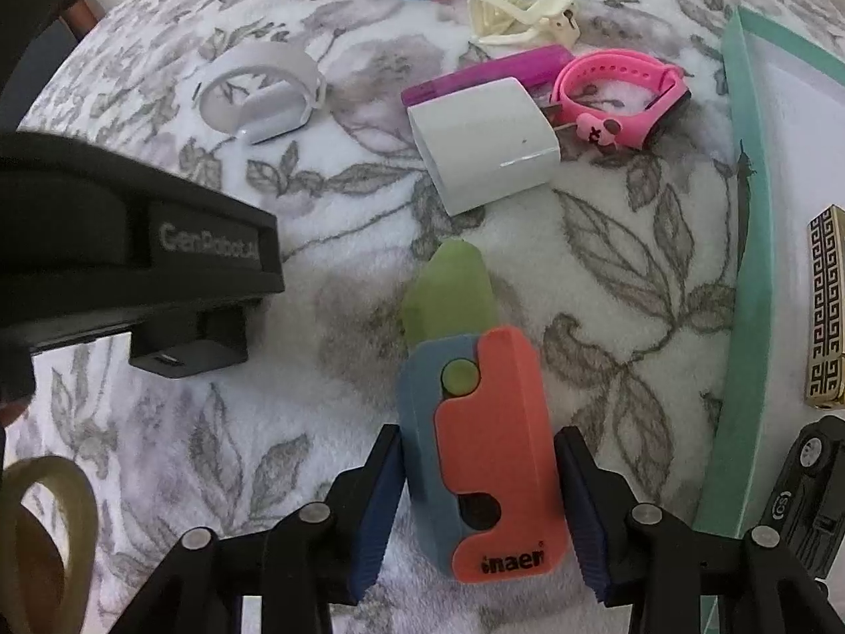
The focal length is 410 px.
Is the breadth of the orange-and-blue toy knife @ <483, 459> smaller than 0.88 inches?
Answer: No.
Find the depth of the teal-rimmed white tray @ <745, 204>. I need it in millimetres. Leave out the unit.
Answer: 129
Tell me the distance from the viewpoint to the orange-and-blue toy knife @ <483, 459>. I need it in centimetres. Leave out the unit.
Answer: 9.7
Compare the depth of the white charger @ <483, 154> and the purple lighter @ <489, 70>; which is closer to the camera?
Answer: white charger
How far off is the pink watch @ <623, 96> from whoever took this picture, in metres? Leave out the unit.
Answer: 0.159
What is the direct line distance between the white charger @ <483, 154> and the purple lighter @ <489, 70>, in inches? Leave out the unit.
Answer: 2.5
